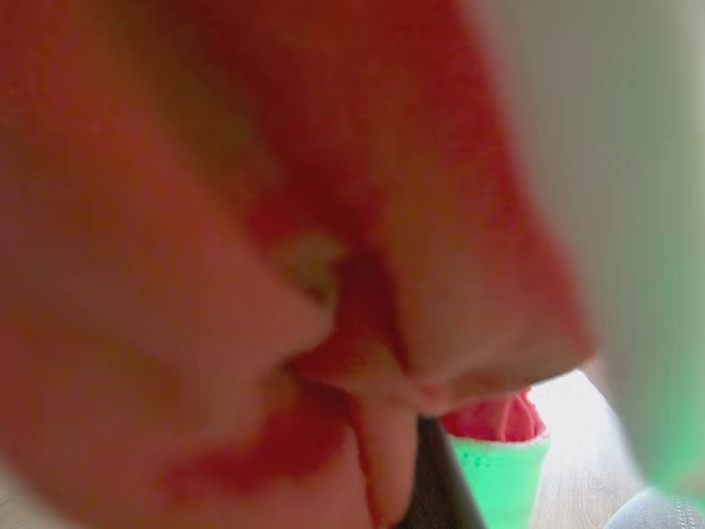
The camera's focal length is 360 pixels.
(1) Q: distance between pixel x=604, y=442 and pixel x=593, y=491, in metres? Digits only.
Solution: 0.189
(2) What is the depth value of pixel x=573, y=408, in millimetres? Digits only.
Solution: 1016
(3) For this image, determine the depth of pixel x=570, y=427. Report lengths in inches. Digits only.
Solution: 36.9
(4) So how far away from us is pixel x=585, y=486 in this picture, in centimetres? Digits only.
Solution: 76.8
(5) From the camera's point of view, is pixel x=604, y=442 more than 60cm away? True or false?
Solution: true
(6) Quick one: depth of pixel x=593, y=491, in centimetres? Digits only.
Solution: 75.6
